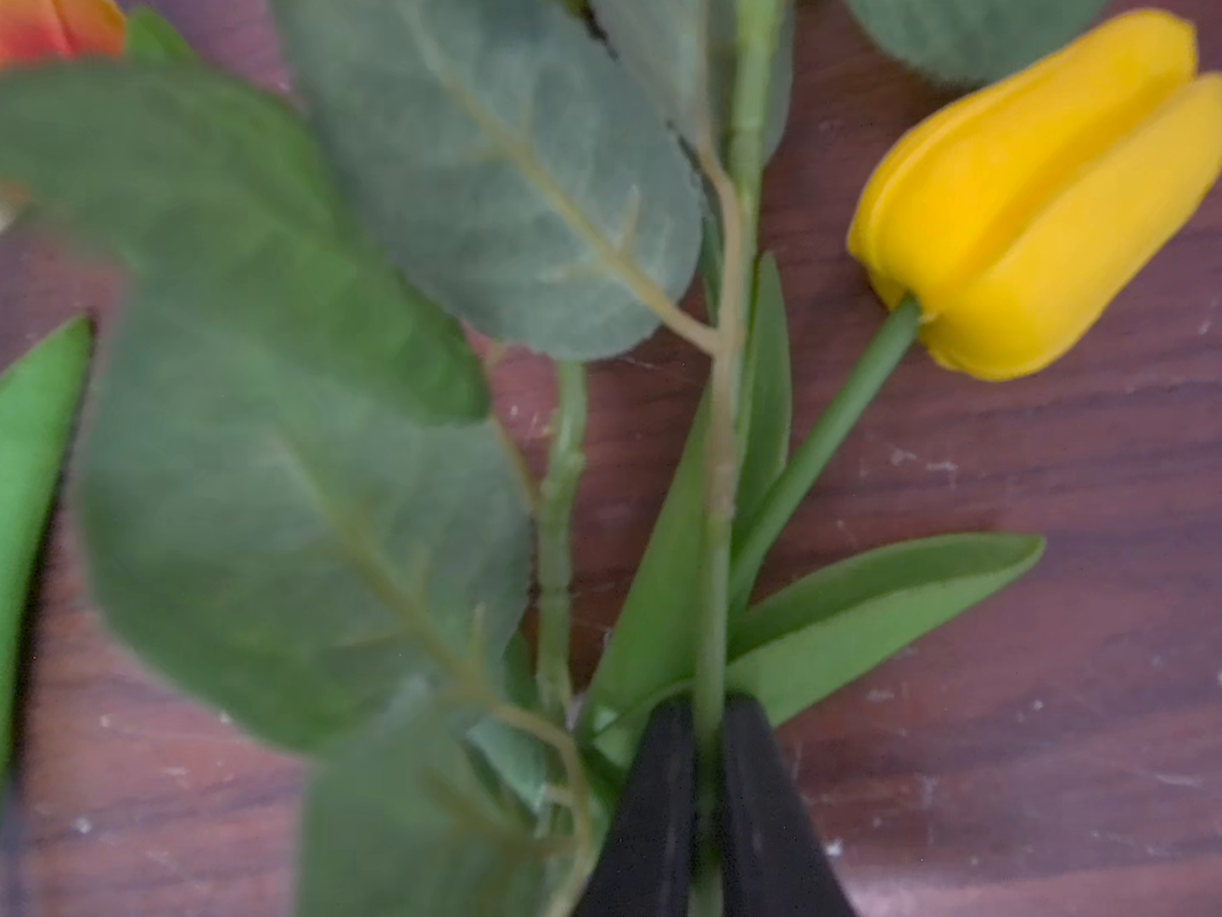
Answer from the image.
Next: overall length of the yellow tulip @ (x=1037, y=189).
A: 0.049 m
B: 0.025 m
A
When you look at this photo, can you tell me which of the two, the orange tulip @ (x=2, y=9) or the yellow tulip @ (x=1037, y=189), is positioned farther away from the camera that took it?
A: the orange tulip
B: the yellow tulip
A
Can I get the width of the yellow tulip @ (x=1037, y=189)?
A: 0.010 m
B: 0.031 m
C: 0.006 m
D: 0.018 m
B
